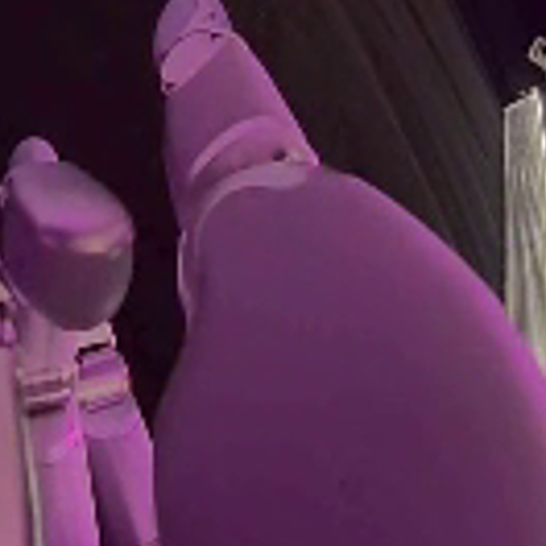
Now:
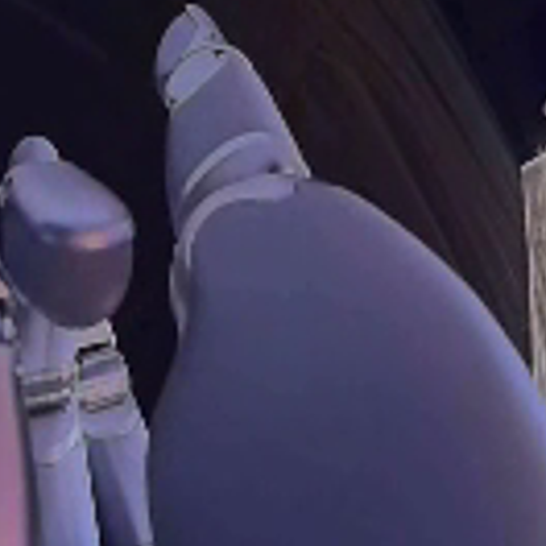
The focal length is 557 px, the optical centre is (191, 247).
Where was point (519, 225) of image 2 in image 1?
[497, 164]
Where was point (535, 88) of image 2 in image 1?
[520, 33]
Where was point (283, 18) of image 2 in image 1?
out of view
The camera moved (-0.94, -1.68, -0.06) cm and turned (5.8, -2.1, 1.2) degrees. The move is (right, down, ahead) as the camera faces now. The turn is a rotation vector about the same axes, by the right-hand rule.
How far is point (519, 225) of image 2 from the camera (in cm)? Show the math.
Match in image 1: (497, 164)
Lens distortion: too large to triangulate
Depth by eye ≈ 232.8 cm
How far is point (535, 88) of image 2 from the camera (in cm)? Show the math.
Match in image 1: (520, 33)
Lens distortion: too large to triangulate
Depth by eye ≈ 241.5 cm
